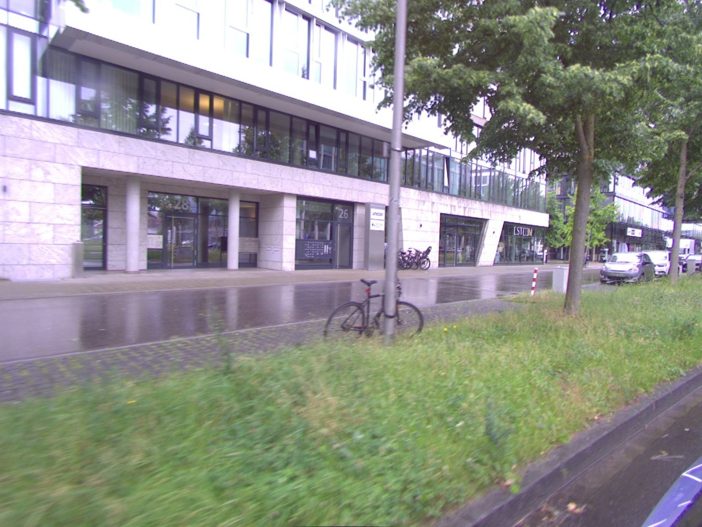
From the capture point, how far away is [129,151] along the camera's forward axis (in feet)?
48.5

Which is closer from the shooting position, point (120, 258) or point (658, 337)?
point (658, 337)

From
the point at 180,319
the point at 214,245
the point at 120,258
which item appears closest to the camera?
the point at 180,319

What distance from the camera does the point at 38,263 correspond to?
1315 centimetres

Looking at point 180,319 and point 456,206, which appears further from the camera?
point 456,206

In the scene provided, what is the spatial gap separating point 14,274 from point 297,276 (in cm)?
884

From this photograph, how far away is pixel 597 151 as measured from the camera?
9.06 m

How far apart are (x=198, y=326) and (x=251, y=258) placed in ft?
47.3

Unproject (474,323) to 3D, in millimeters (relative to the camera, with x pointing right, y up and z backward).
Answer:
(1917, -894, -6809)

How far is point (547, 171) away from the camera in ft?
32.4

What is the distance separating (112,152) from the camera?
14428 mm

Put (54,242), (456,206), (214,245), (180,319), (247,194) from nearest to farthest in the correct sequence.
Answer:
1. (180,319)
2. (54,242)
3. (247,194)
4. (214,245)
5. (456,206)

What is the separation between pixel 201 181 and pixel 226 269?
385cm

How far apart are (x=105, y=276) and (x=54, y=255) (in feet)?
5.05

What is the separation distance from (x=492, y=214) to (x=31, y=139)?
2783 centimetres

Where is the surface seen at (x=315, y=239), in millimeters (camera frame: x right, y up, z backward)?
(-2104, 1385, -25602)

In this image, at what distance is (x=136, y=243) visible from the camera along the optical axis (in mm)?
15798

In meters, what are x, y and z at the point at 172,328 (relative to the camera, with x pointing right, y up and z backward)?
(-3.02, -1.06, -7.36)

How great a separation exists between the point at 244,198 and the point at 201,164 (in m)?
3.95

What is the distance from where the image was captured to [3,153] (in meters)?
12.4

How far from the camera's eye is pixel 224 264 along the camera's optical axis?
20011mm

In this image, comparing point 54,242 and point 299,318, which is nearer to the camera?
point 299,318

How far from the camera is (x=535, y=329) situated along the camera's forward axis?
665 cm
